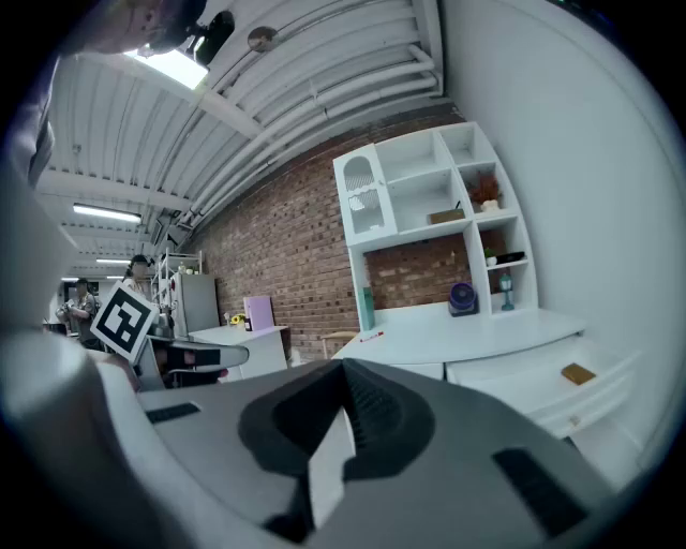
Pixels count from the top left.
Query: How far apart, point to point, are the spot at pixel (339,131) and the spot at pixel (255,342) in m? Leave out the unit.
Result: 2.13
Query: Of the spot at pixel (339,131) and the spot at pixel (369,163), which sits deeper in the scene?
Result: spot at pixel (339,131)
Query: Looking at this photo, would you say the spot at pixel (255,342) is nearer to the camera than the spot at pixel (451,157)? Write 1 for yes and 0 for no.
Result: 0
